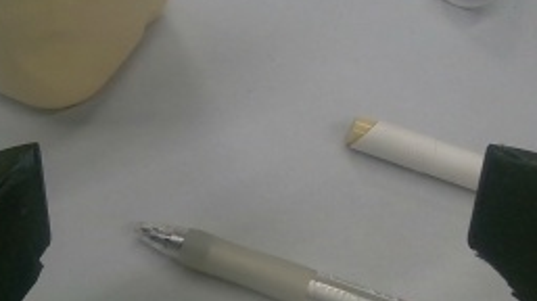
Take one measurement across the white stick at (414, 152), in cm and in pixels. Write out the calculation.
Physical span ≈ 1.2 cm
Endpoints: (409, 168), (421, 135)
Span in the image = √((421 - 409)² + (168 - 135)²) = 35 px
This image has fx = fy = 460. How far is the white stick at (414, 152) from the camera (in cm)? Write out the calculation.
Distance from the camera = focal length × physical span / span in the image = 460 × 1.2 / 35 = 15.8 cm
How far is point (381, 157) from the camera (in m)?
0.16
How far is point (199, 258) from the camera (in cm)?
13.5
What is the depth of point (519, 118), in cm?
17.9
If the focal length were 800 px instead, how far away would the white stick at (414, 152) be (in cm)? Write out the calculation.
Distance from the camera = focal length × physical span / span in the image = 800 × 1.2 / 35 = 27.4 cm
